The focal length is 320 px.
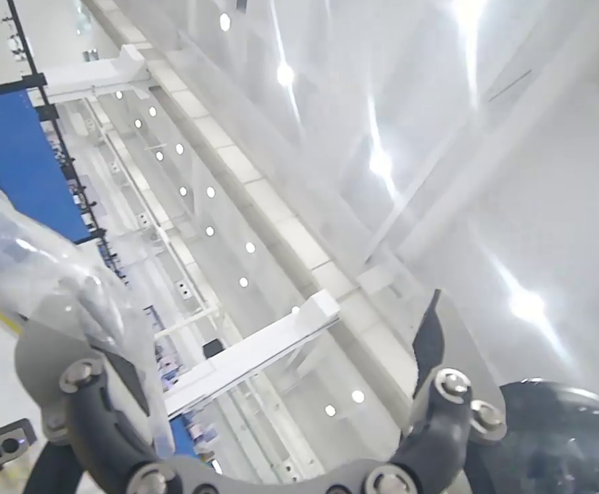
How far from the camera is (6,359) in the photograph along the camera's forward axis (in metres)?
2.31

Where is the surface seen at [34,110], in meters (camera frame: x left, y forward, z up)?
(1.659, 1.876, 0.868)

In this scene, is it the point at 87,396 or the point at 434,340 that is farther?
the point at 434,340

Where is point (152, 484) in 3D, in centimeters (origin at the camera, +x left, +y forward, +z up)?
(2.8, 5.4, -4.5)

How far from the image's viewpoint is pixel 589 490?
277 millimetres

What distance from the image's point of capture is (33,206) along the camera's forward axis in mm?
2263

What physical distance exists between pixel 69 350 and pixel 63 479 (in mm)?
32

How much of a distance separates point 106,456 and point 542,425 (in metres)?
0.44

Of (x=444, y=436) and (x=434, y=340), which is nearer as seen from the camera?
(x=444, y=436)

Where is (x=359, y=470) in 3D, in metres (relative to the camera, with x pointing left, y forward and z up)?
(-0.012, 0.061, -0.045)

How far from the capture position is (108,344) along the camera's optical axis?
0.277ft

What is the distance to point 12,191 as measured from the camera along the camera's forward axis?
6.875 ft

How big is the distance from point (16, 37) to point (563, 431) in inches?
102.11

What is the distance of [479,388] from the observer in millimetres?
85

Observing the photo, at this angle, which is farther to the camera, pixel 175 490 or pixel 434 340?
pixel 434 340

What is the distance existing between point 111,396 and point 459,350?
97 millimetres

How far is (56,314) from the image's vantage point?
0.260ft

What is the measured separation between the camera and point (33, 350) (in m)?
0.07

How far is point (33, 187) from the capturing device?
2170 mm

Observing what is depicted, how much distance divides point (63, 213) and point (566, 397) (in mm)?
3120
